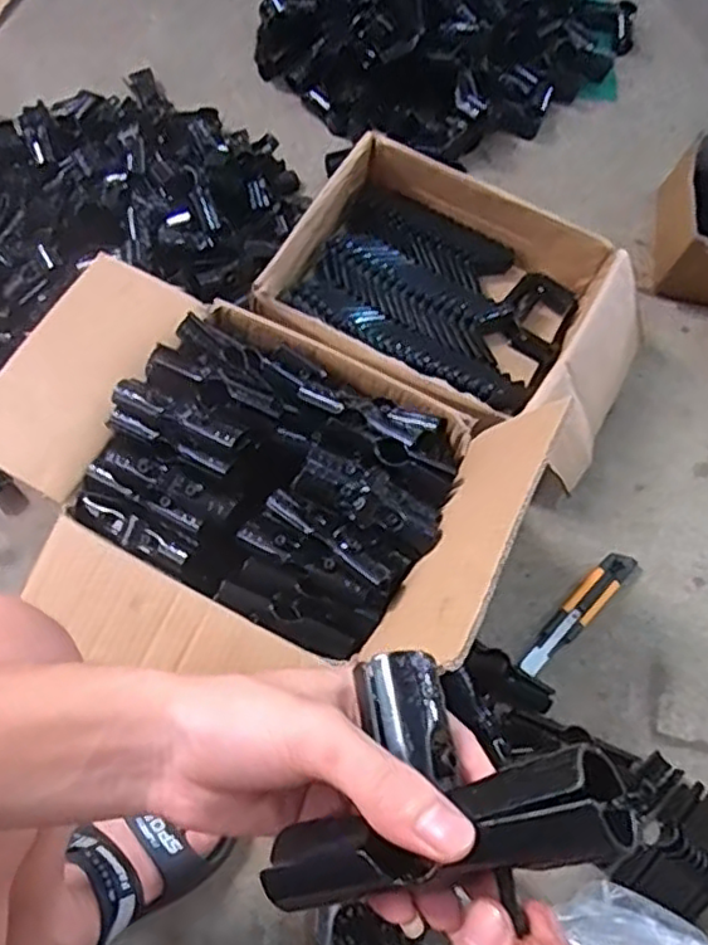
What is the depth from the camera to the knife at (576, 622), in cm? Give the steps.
Edges: (630, 557), (522, 671)
Actual span parallel to the image plane ≈ 17.3 cm
Span in the image = √((630 − 522)² + (671 − 557)²) = 157 px
Focal length ≈ 760 px
Depth = focal length × actual span ÷ span in the image = 760 × 17.3 ÷ 157 = 83.7 cm
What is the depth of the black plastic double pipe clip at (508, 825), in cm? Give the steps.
Edges: (269, 858), (637, 805)
Actual span parallel to the image plane ≈ 12.5 cm
Span in the image = √((637 − 269)² + (858 − 805)²) = 372 px
Depth = focal length × actual span ÷ span in the image = 760 × 12.5 ÷ 372 = 25.5 cm
